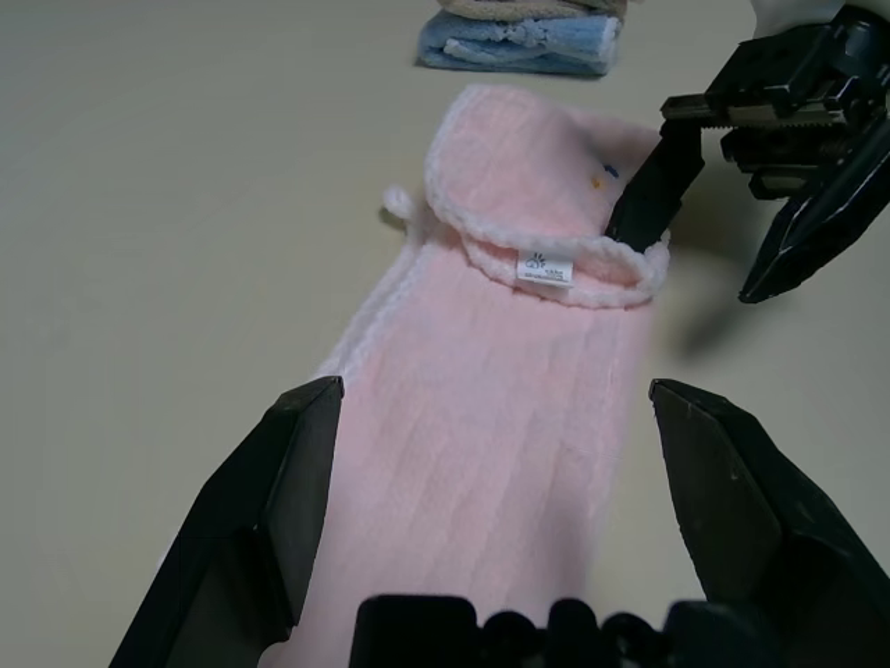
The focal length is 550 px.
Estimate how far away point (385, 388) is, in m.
0.227
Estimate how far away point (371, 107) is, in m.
0.434
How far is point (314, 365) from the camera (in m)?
0.246
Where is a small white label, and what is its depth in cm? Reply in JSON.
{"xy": [545, 267], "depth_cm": 25.8}
